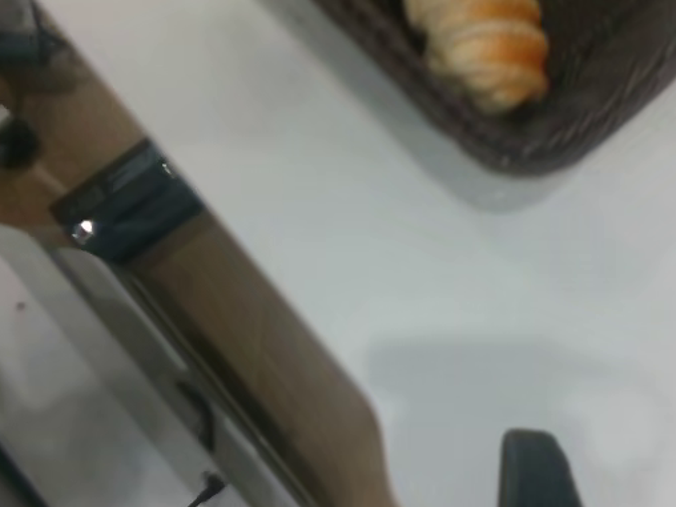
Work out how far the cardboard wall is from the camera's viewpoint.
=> I can't see the cardboard wall here.
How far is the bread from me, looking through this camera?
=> 35.9 centimetres.
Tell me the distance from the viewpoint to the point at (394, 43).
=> 32.8 centimetres.
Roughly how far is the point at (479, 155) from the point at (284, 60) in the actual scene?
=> 15.0 centimetres.
